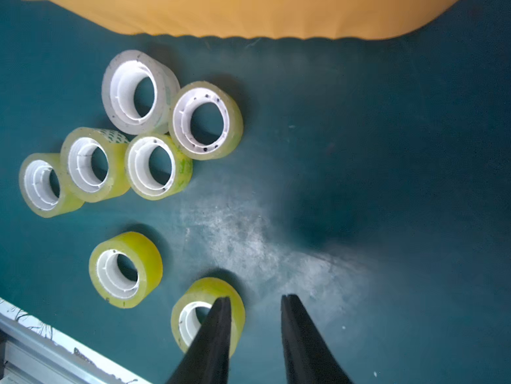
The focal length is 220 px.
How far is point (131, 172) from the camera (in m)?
0.149
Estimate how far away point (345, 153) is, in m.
0.134
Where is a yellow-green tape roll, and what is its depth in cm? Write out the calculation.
Position in the image: (42, 200)
Edges: (30, 155), (60, 214)
Size in the image = sqrt((60 - 30)^2 + (214 - 155)^2) = 66 px
Actual size ≈ 4.7 cm
Depth = focal length * actual size / size in the image = 220 * 4.7 / 66 = 15.7 cm
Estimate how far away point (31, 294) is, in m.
0.205
